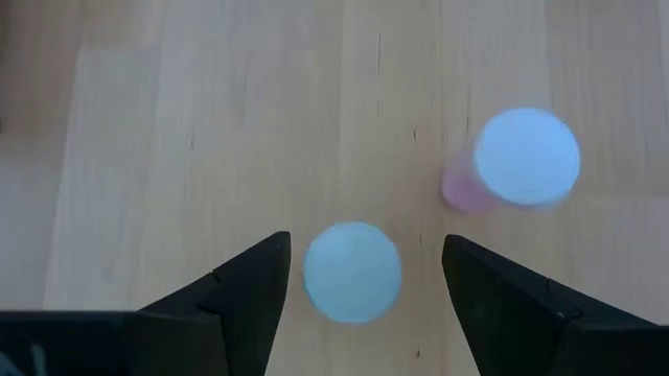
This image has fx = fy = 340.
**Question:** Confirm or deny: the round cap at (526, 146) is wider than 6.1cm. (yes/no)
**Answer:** no

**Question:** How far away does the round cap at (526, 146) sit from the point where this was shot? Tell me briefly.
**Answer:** The round cap at (526, 146) lies at roughly 9cm from the camera.

